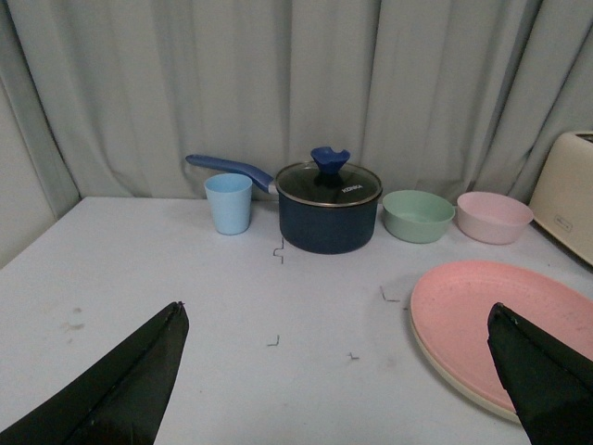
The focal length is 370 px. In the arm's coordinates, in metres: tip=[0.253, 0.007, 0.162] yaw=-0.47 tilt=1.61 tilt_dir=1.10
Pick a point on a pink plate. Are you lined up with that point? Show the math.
Pink plate: at (456, 294)
Where the gripper would land if it went straight down: below the image
Offset right in the image ≈ 0.208 m
Offset up in the image ≈ 0.301 m
Image right, in the arm's axes = (cos(yaw), sin(yaw)) = (cos(-0.47), sin(-0.47)) = (0.892, -0.453)
Image up, in the arm's axes = (-sin(yaw), cos(yaw)) = (0.453, 0.892)
Move = offset right * image right + offset up * image up = 0.208 * (0.892, -0.453) + 0.301 * (0.453, 0.892) = (0.322, 0.174) m
New position = tip + move = (0.253, 0.007) + (0.322, 0.174) = (0.575, 0.181) m
Distance to move = sqrt(0.322^2 + 0.174^2) = 0.366 m
Lined up (within 0.02 m)? 0.366 >= 0.02, so no
